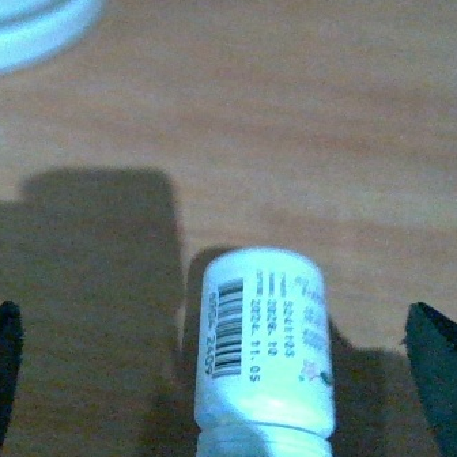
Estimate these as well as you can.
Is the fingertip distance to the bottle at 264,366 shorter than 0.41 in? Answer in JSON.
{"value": false}
